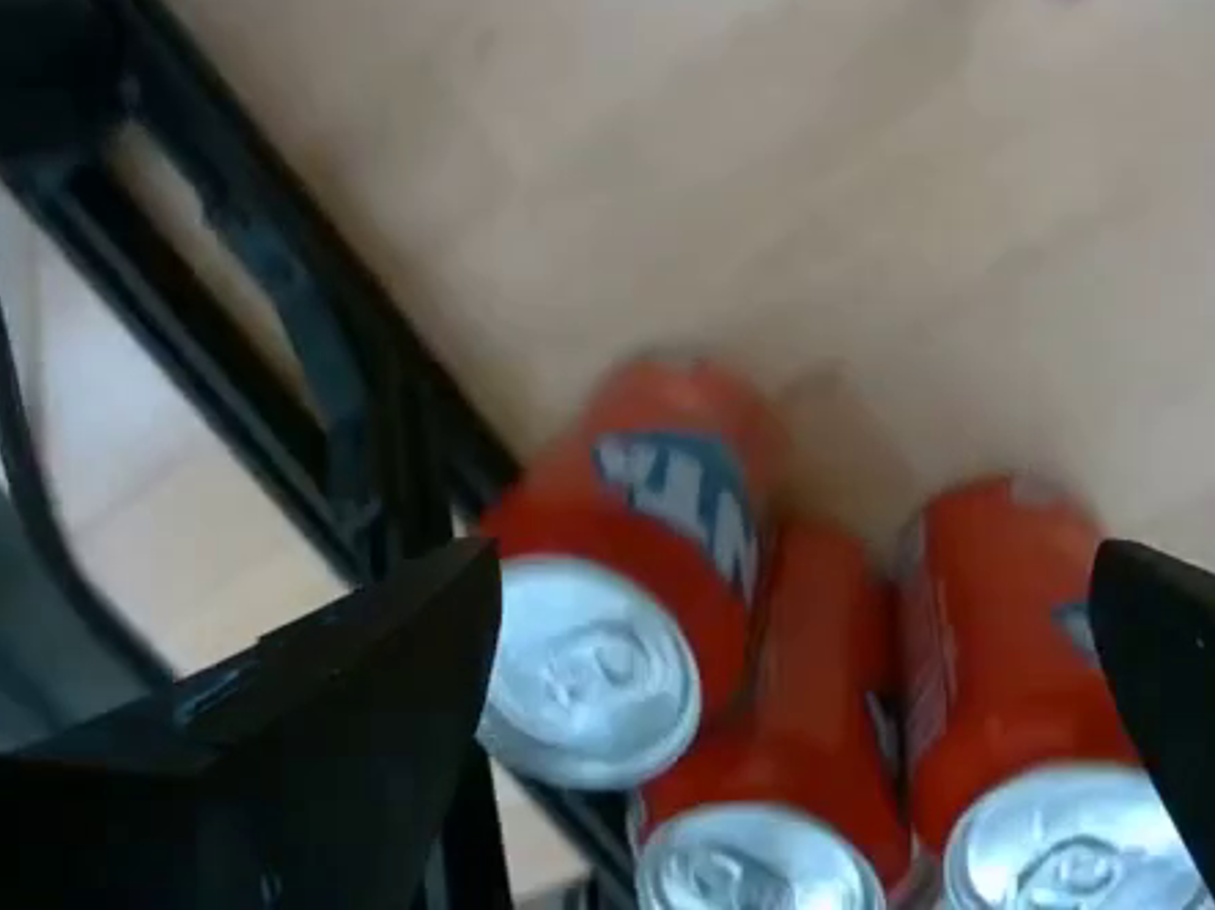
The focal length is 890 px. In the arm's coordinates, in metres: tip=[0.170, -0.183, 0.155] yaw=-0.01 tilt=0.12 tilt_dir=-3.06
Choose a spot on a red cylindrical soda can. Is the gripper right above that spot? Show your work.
Red cylindrical soda can: at (766, 826)
Where the gripper would land: (788, 290)
Error right in the picture ≈ 0.000 m
Error up in the picture ≈ -0.093 m
Picture right, in the arm's axes = (cos(yaw), sin(yaw)) = (cos(-0.01), sin(-0.01)) = (1.000, -0.010)
Picture up, in the arm's axes = (-sin(yaw), cos(yaw)) = (0.010, 1.000)
Move = error right * picture right + error up * picture up = 0.000 * (1.000, -0.010) + (-0.093) * (0.010, 1.000) = (-0.001, -0.093) m
New position = tip + move = (0.170, -0.183) + (-0.001, -0.093) = (0.169, -0.276) m
Distance to move = sqrt((-0.001)^2 + (-0.093)^2) = 0.093 m
Lined up (within 0.02 m)? 0.093 >= 0.02, so no
